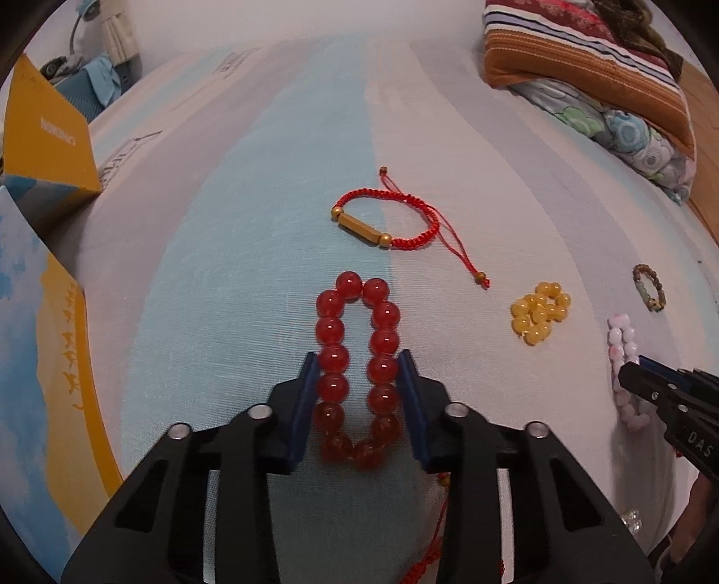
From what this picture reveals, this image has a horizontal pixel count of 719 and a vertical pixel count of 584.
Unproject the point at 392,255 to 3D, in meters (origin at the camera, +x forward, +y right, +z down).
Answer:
(0.156, 0.020, -0.022)

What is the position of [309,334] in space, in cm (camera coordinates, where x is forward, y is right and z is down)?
(13.0, -2.3, 1.9)

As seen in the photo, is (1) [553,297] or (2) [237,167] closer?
(1) [553,297]

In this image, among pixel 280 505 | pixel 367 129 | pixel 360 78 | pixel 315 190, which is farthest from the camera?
pixel 360 78

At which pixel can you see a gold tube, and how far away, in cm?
(359, 227), 15.9 cm

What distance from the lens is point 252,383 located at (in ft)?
0.381

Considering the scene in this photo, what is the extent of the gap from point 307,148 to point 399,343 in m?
0.203

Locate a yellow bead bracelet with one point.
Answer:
(539, 312)

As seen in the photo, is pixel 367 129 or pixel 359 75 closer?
pixel 367 129

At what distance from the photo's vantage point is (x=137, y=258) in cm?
15.2

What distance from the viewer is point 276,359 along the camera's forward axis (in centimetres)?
12.3

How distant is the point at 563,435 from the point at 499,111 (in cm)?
52.3

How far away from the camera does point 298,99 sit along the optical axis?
0.332 m

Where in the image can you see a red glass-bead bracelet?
(335, 330)

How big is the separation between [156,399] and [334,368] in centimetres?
9.6

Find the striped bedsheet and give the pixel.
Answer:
[224, 269]

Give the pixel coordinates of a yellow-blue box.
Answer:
[45,143]

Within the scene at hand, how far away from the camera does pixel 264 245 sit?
0.159 metres

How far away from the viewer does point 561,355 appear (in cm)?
12.7

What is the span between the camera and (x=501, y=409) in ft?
0.370

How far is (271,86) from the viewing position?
38.5cm

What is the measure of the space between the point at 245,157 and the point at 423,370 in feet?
0.780
